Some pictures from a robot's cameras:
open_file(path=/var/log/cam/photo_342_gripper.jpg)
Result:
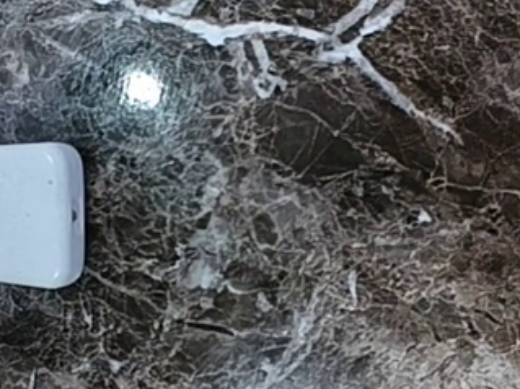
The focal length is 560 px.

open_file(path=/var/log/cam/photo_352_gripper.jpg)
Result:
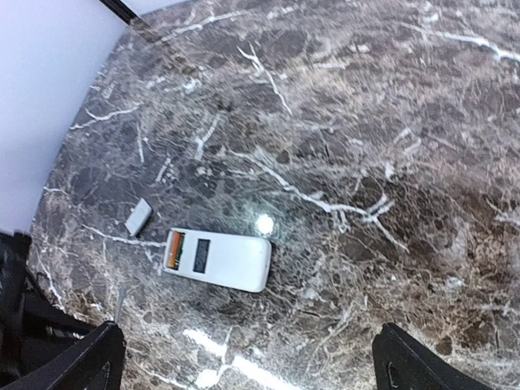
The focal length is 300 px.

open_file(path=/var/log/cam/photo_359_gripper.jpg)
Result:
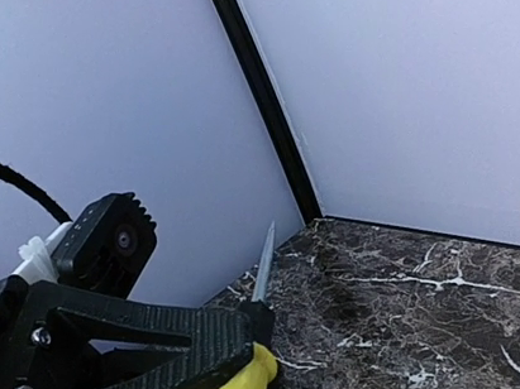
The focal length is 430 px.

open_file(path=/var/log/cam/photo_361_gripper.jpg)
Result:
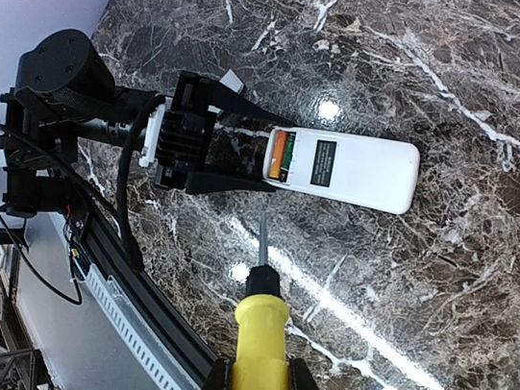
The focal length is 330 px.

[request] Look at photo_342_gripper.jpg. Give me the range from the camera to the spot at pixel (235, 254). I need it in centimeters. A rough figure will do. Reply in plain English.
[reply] 19 centimetres or so.
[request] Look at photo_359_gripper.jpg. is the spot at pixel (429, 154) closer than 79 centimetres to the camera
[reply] yep
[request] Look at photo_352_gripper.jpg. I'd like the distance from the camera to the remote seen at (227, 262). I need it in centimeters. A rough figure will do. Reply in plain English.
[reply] Close to 29 centimetres.
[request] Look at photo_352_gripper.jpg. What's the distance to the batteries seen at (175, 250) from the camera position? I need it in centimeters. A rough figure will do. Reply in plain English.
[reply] The camera is 34 centimetres from the batteries seen at (175, 250).
